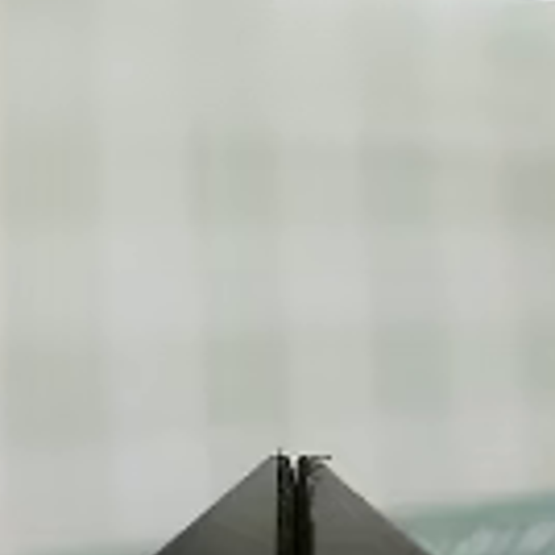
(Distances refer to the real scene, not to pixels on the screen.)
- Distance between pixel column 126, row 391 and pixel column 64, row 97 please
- approx 120 mm
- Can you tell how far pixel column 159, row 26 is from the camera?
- Around 427 mm.
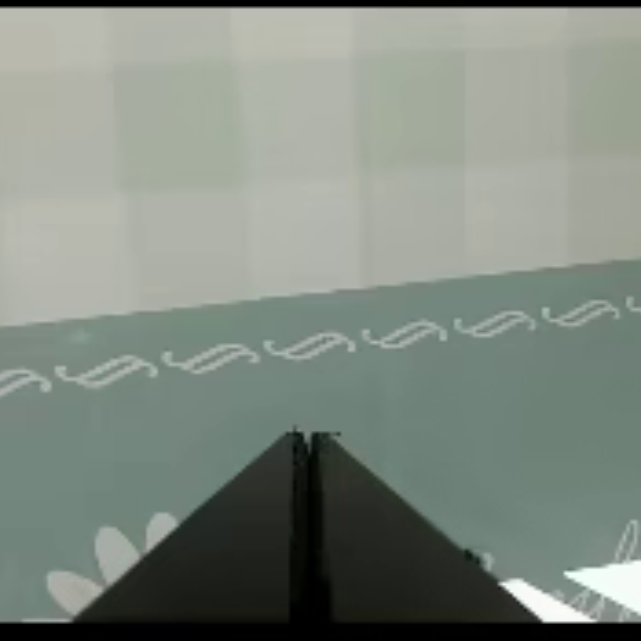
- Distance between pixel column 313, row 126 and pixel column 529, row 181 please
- approx 83 mm
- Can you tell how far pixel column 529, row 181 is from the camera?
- Around 319 mm.
